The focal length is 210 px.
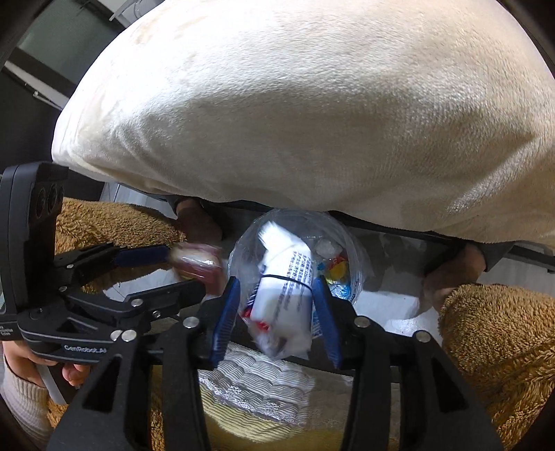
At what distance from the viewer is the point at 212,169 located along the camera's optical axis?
0.164 metres

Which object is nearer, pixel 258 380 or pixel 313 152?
pixel 313 152

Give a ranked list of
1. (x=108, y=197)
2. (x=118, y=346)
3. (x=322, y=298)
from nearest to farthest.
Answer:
(x=118, y=346)
(x=322, y=298)
(x=108, y=197)

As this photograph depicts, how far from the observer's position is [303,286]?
105 mm

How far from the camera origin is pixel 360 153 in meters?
0.099

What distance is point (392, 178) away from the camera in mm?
108

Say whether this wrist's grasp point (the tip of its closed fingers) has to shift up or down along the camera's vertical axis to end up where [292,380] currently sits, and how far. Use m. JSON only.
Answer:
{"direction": "down", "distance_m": 0.221}

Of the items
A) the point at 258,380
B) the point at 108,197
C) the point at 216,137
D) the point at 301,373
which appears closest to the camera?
the point at 216,137

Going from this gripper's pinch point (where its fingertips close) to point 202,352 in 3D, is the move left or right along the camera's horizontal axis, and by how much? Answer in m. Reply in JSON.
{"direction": "left", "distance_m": 0.026}

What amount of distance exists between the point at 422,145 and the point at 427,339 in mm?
84

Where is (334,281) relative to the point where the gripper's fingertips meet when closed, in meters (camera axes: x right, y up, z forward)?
(0.131, -0.078, 0.324)

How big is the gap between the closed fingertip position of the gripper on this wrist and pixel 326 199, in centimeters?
8.2

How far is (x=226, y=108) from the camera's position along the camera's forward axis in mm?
93

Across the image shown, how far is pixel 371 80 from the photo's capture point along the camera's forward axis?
0.061 metres

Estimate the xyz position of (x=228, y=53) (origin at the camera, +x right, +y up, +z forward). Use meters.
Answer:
(-0.023, 0.086, 0.075)

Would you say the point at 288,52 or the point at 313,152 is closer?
the point at 288,52

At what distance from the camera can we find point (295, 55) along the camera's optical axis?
0.215 feet

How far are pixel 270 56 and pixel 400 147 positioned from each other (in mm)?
73

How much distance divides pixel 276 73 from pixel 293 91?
0.035 feet

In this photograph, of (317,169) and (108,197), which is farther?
(108,197)

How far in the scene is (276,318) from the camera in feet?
0.290

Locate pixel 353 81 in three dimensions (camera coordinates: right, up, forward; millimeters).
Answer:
(31, 58, 64)

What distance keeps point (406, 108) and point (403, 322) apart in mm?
486

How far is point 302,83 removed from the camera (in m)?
0.072

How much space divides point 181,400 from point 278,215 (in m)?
0.366

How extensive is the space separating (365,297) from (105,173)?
0.540m

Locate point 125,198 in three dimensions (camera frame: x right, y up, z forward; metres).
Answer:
(-0.738, 0.157, 0.860)
